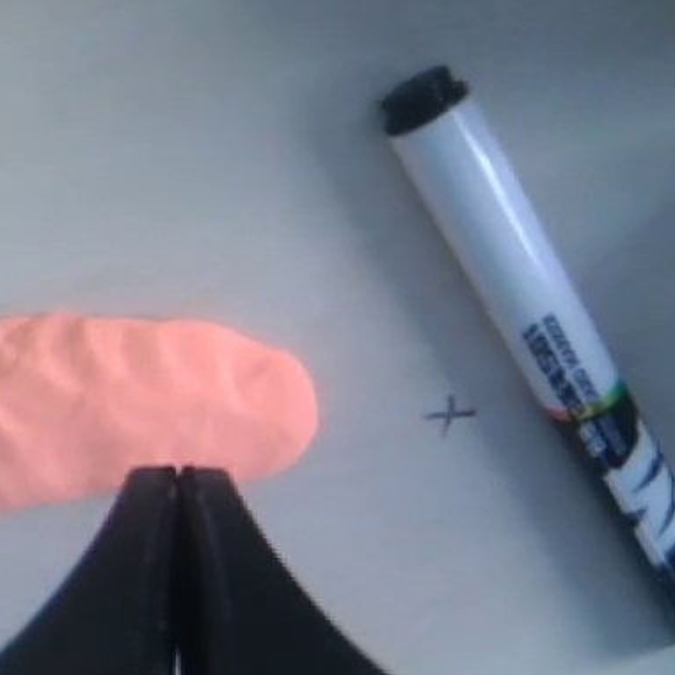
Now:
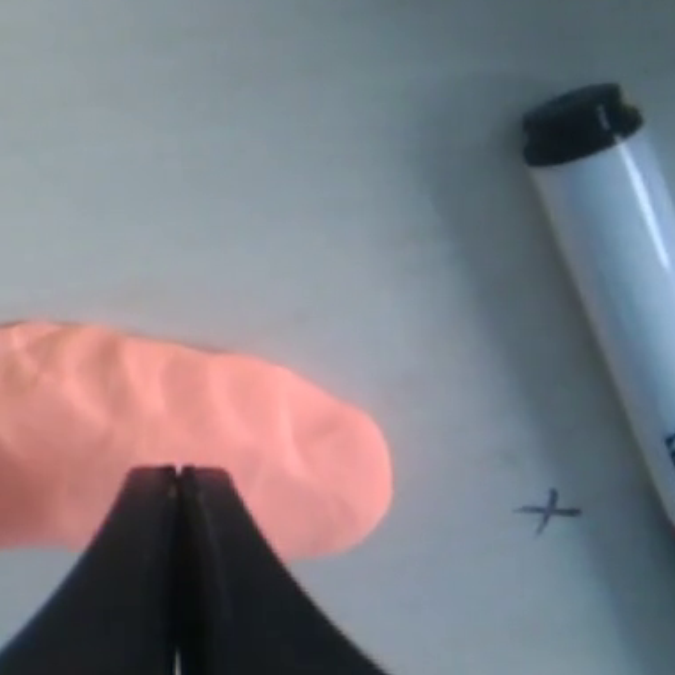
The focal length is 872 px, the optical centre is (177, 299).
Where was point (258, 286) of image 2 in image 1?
[189, 262]
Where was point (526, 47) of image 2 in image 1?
[372, 42]
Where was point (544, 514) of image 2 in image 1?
[446, 417]
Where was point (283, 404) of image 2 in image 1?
[222, 354]
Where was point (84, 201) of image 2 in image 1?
[36, 210]
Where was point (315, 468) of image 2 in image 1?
[255, 403]
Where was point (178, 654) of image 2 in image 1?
on the gripper
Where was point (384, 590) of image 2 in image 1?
[328, 501]
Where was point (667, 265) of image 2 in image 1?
[501, 200]
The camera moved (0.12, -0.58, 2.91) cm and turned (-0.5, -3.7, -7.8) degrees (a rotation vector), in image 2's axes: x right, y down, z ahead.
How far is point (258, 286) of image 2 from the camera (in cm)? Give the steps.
Same point in image 1: (189, 262)
Lens distortion: small
Corrected for the turn = (189, 262) rotated by (0.5, 3.7, 7.8) degrees = (251, 260)
Disparity in y = 260 - 286 = -26 px
Pixels from centre = 260 - 299 = -39 px
Depth = (focal length * move down - pixels from centre * move ahead) / disparity = (872 * (-0.58) - (-39) * 2.91) / (-26) = (-505.76 - (-113.49)) / (-26) = -392.27 / (-26) = 15.1 cm
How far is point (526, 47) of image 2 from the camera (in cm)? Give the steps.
Same point in image 1: (372, 42)
Lens distortion: small
Corrected for the turn = (372, 42) rotated by (0.5, 3.7, 7.8) degrees = (467, 62)
Disparity in x = 467 - 526 = -59 px
Pixels from centre = 467 - 177 = 290 px
Depth = (focal length * move right - pixels from centre * move ahead) / disparity = (872 * 0.12 - 290 * 2.91) / (-59) = (104.64 - 843.9) / (-59) = -739.26 / (-59) = 12.5 cm
